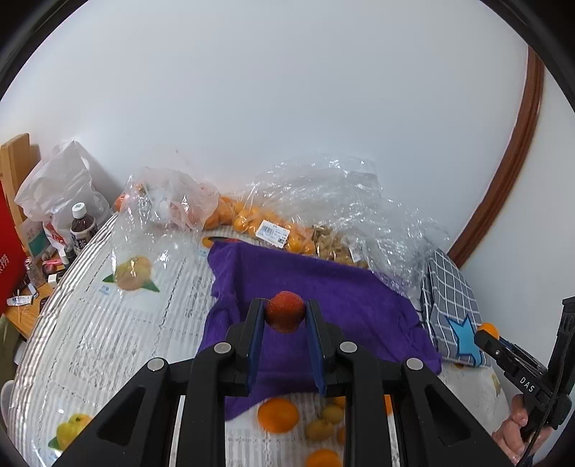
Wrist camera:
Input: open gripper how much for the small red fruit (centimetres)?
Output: 2.1 cm.
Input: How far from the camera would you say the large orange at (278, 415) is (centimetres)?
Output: 16.4 cm.
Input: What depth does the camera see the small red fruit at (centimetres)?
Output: 11.5 cm.
